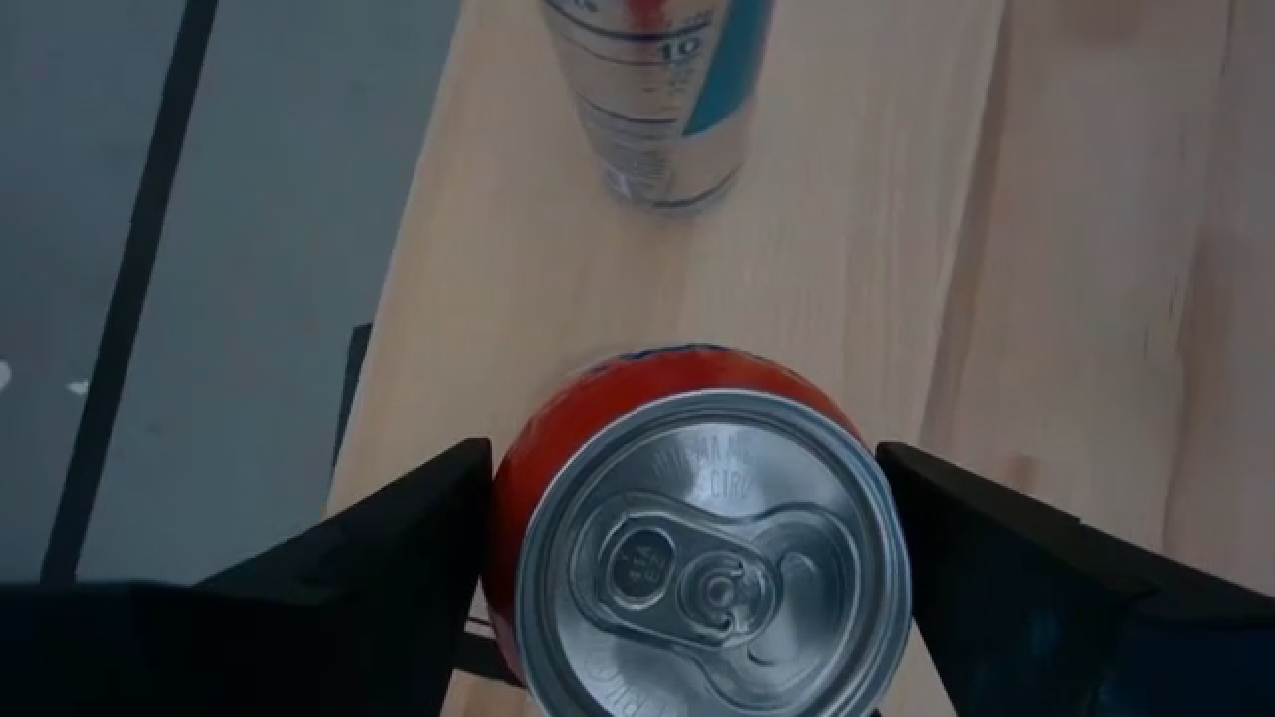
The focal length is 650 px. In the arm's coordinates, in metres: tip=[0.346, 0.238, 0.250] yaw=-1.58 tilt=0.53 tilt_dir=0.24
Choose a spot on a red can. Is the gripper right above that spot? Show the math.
Red can: at (696, 578)
Where the gripper would land: (701, 477)
Gap right in the image ≈ 0.000 m
Gap up in the image ≈ -0.013 m
Image right, in the arm's axes = (cos(yaw), sin(yaw)) = (cos(-1.58), sin(-1.58)) = (-0.009, -1.000)
Image up, in the arm's axes = (-sin(yaw), cos(yaw)) = (1.000, -0.009)
Move = gap right · image right + gap up · image up = 0.000 · (-0.009, -1.000) + (-0.013) · (1.000, -0.009) = (-0.013, 0.000) m
New position = tip + move = (0.346, 0.238) + (-0.013, 0.000) = (0.333, 0.238) m
Length of the move = √((-0.013)² + 0.000²) = 0.013 m
Lined up (within 0.02 m)? 0.013 < 0.02, so yes
